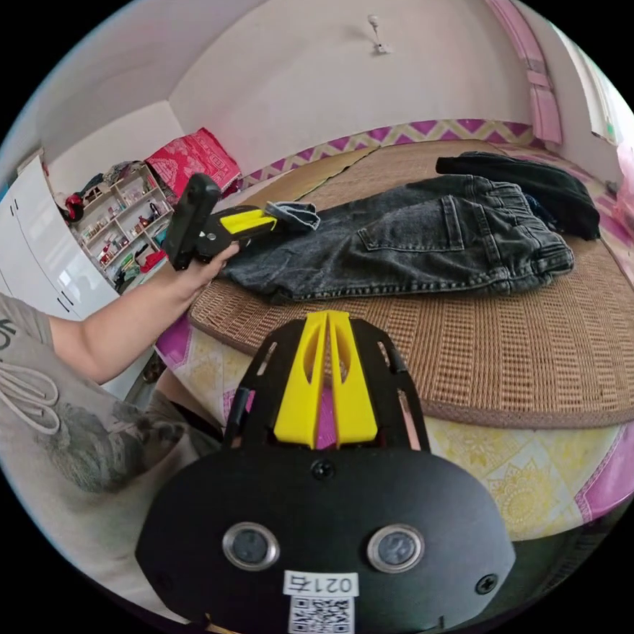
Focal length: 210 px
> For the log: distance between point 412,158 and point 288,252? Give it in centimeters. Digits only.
126.5
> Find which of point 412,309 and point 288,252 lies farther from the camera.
point 288,252
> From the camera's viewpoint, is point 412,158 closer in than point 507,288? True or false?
false
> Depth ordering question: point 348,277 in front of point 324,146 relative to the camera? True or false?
true
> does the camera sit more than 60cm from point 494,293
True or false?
false
